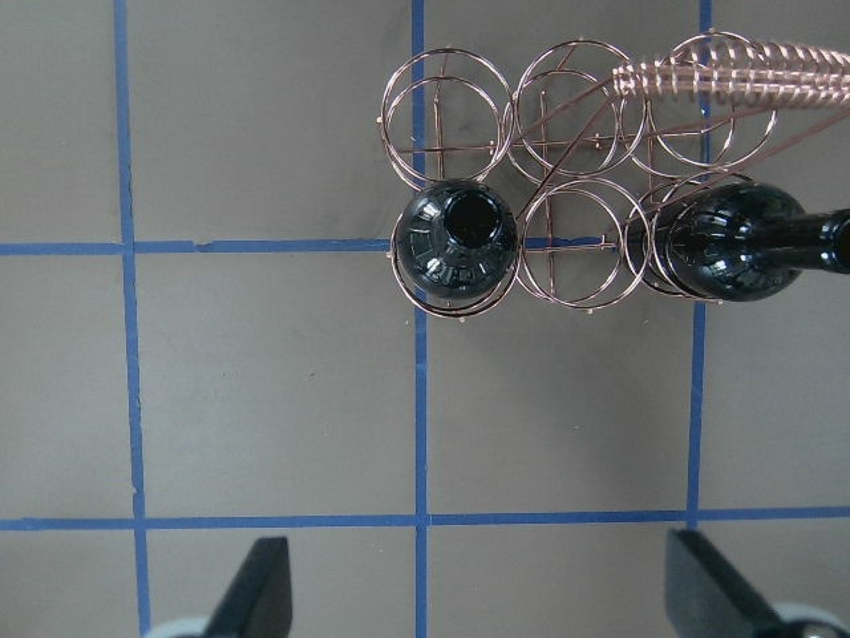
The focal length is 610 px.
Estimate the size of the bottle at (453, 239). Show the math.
Actual size: about 7.1 cm
Opposite edges: (396, 239), (517, 239)
Apparent size = 517 - 396 = 121 px
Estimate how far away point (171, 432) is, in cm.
52.8
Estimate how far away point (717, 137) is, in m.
0.515
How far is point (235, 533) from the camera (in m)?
0.537
